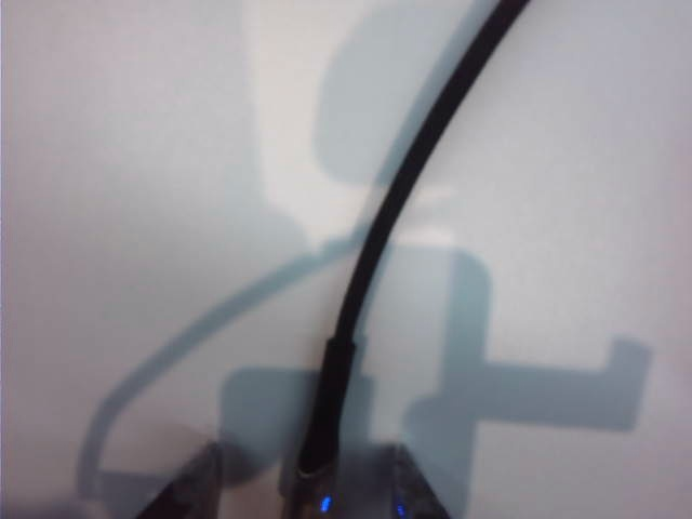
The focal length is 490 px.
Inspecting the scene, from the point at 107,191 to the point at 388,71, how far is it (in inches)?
2.10

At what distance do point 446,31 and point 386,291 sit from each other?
0.044 m

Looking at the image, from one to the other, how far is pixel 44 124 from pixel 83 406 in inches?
2.23

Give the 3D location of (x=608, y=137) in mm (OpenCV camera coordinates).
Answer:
(42, -20, 81)

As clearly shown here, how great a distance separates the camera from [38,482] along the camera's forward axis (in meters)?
0.110

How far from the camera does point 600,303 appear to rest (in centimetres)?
9.0

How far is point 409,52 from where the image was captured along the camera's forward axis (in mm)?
78

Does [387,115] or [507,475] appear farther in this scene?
[507,475]

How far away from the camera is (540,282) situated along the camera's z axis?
0.090 metres

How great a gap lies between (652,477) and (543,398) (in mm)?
32

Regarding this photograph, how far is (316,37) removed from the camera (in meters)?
0.078

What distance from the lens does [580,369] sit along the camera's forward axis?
0.310 feet

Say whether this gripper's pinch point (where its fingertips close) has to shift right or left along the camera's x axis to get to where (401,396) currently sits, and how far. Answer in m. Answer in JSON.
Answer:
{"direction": "right", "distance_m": 0.019}

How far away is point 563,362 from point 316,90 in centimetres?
6.8

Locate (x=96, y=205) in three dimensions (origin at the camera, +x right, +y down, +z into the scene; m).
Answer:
(-0.046, -0.009, 0.089)

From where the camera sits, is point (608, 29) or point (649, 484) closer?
point (608, 29)

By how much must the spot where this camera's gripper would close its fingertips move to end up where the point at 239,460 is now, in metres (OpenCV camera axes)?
(-0.015, 0.006, 0.010)

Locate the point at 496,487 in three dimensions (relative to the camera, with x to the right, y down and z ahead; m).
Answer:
(0.030, 0.048, 0.103)

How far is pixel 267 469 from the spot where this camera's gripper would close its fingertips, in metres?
0.016

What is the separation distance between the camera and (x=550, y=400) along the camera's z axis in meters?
0.097

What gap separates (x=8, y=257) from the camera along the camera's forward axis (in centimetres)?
9.3

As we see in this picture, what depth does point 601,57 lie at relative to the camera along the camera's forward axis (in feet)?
0.253

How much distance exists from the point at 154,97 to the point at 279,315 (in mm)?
44

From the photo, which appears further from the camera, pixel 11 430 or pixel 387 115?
pixel 11 430
